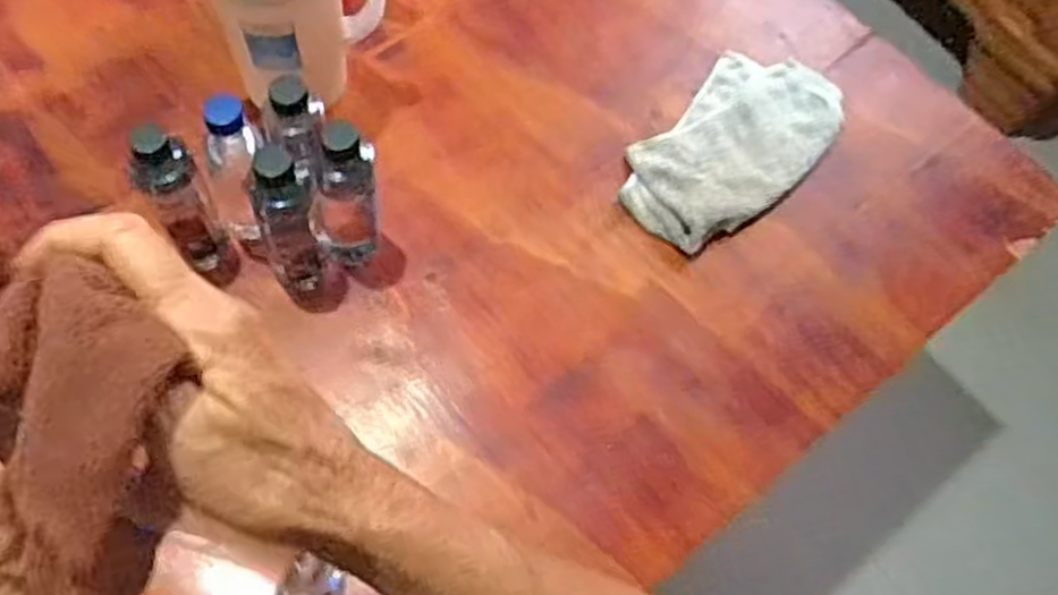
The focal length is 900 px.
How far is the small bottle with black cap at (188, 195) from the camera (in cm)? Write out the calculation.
Endpoints: (142, 127), (220, 284)
Actual size ≈ 15.5 cm
Size in pixels = √((220 − 142)² + (284 − 127)²) = 175 px
Depth = focal length × actual size / size in pixels = 900 × 15.5 / 175 = 79.7 cm
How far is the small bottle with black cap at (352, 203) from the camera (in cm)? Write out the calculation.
Endpoints: (341, 119), (352, 268)
Actual size ≈ 12.9 cm
Size in pixels = √((352 − 341)² + (268 − 119)²) = 149 px
Depth = focal length × actual size / size in pixels = 900 × 12.9 / 149 = 77.9 cm
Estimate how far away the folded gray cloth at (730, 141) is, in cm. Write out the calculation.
Endpoints: (646, 232), (812, 69)
Actual size ≈ 23.3 cm
Size in pixels = √((812 − 646)² + (232 − 69)²) = 233 px
Depth = focal length × actual size / size in pixels = 900 × 23.3 / 233 = 90.0 cm
